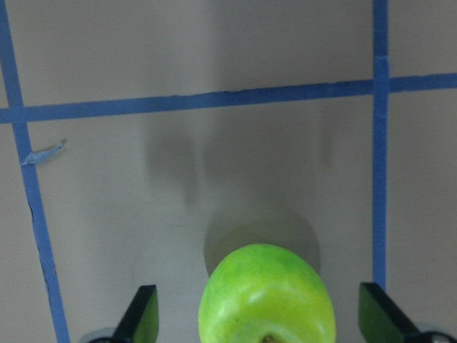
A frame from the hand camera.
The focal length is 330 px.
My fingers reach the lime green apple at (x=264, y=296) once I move 0.6 cm to the right, 1.4 cm down and 2.3 cm forward.
